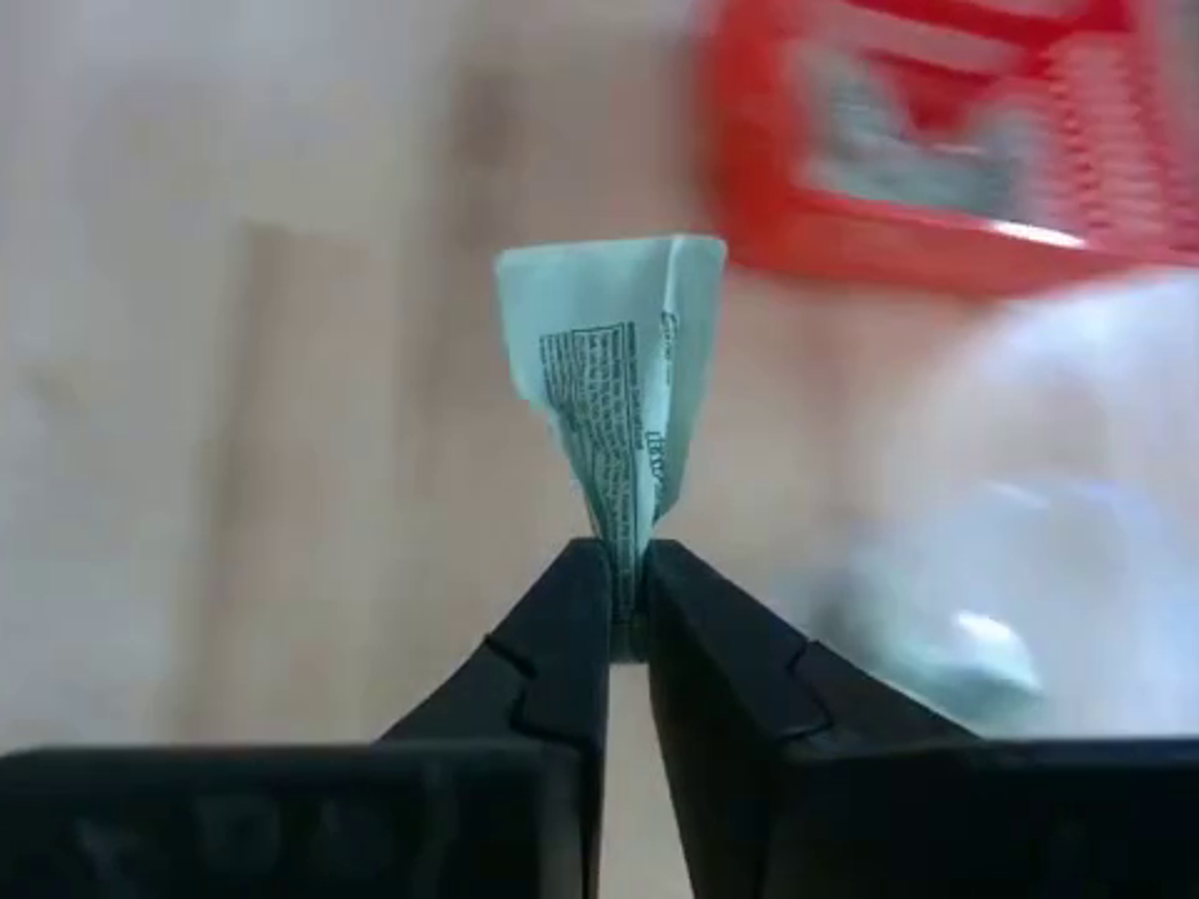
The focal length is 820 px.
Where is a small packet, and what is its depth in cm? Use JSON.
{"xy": [610, 300], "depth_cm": 10.9}
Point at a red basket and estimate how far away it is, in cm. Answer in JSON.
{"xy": [1045, 66], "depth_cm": 28.3}
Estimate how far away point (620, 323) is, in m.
0.108
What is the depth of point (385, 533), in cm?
18.8
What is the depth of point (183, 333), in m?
0.184
